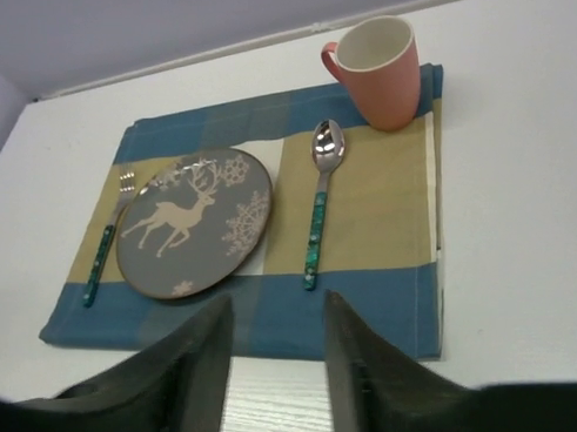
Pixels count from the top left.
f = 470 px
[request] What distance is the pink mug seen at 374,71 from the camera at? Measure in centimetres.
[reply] approximately 45.3 cm
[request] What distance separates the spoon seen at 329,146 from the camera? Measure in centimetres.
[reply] approximately 53.8 cm
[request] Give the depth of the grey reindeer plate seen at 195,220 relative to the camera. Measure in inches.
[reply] approximately 22.7 in
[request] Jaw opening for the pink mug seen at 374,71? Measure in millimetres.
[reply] approximately 79 mm
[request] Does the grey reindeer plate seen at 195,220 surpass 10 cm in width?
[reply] yes
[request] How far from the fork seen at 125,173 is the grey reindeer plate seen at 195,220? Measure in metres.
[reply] approximately 0.179 m
